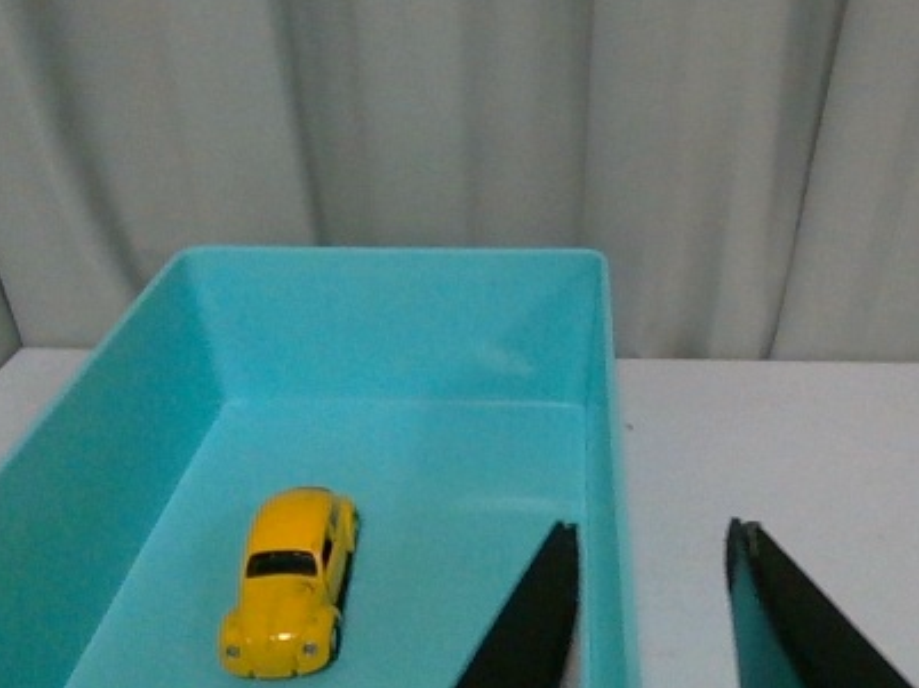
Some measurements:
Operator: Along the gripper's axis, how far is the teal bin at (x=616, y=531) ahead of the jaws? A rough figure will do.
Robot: 168 mm.
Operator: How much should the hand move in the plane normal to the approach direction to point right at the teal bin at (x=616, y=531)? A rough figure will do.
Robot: Right 12 mm; down 152 mm.
